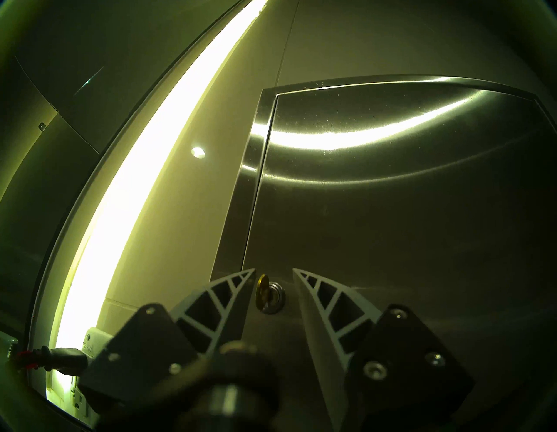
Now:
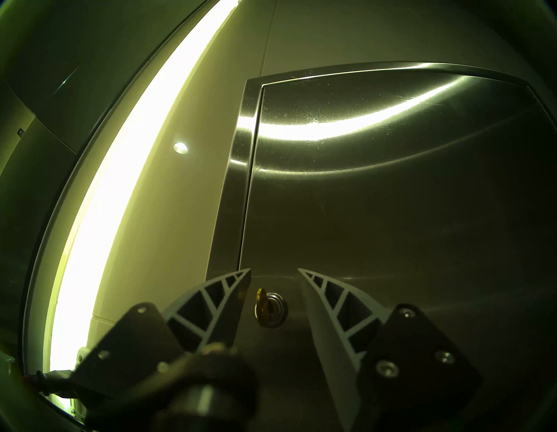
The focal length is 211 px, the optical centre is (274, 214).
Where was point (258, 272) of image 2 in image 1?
[262, 270]
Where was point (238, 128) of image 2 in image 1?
[251, 135]
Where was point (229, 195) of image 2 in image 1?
[238, 198]
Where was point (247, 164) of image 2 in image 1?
[257, 170]
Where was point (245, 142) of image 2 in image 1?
[257, 148]
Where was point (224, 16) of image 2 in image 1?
[246, 24]
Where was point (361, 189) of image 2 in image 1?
[364, 199]
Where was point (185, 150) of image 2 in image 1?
[202, 154]
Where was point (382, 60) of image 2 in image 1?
[396, 73]
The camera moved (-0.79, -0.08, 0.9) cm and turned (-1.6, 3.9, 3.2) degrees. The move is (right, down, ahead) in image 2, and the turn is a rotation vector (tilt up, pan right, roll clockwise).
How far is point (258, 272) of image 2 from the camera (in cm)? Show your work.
Same point in image 1: (262, 270)
Lens distortion: small
Corrected for the turn = (262, 270) rotated by (1.6, -3.9, -3.2) degrees = (251, 265)
Parallax in x = 251 - 258 = -7 px, too small to triangulate
Depth ≈ 15.1 cm
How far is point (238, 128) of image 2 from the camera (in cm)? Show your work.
Same point in image 1: (251, 135)
Lens distortion: small
Corrected for the turn = (251, 135) rotated by (1.6, -3.9, -3.2) degrees = (231, 129)
Parallax in x = 231 - 238 = -7 px, too small to triangulate
Depth ≈ 23.0 cm
